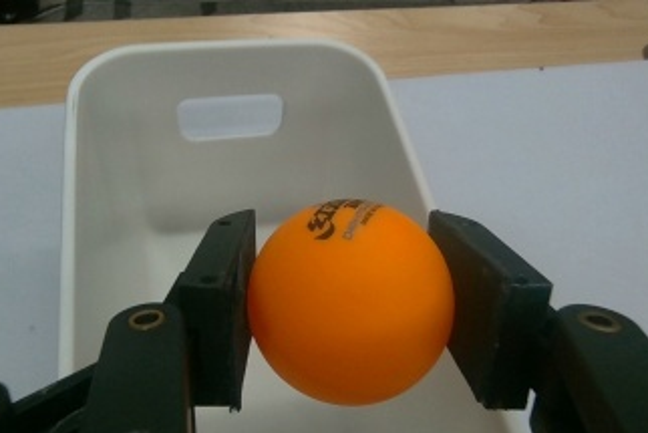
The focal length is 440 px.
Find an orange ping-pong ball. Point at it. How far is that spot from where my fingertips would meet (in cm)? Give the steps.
Where the fingertips would meet: pixel (337, 266), depth: about 11.2 cm
Orange ping-pong ball: pixel (351, 303), depth: about 7.7 cm
Forward = object depth - fingertip depth = 7.7 - 11.2 = -3.5 cm
Right of the fingertips: about -0.1 cm
Down from the fingertips: about 0.4 cm
Distance = sqrt(forward^2 + right^2 + down^2) = sqrt((-3.5)^2 + (-0.1)^2 + 0.4^2) = 3.5 cm
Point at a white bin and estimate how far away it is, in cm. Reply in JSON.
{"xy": [121, 160], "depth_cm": 16.5}
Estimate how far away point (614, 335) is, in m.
0.066
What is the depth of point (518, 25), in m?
0.367
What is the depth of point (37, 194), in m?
0.223
